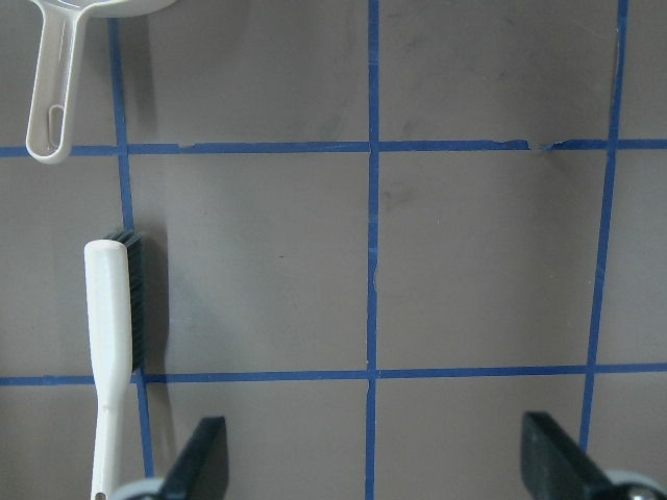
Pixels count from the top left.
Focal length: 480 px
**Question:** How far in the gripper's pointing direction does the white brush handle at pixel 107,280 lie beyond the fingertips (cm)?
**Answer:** 27.5 cm

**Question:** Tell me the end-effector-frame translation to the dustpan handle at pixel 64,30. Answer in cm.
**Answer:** 23.6 cm to the left; 21.6 cm up; 25.4 cm forward

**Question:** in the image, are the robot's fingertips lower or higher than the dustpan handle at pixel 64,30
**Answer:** lower

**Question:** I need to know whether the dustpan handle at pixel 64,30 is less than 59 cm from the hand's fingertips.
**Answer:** yep

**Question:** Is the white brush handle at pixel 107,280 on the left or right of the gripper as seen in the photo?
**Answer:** left

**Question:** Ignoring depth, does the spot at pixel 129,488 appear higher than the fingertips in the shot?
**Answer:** nope

